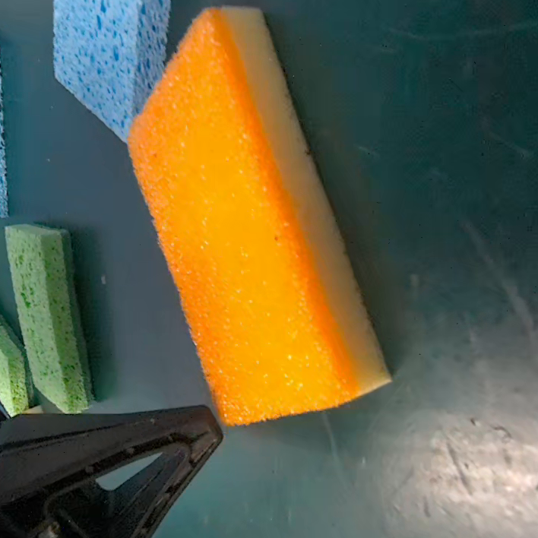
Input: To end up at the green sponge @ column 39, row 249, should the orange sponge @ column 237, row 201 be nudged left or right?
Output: left
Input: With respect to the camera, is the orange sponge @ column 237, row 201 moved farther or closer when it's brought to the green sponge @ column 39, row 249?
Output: farther
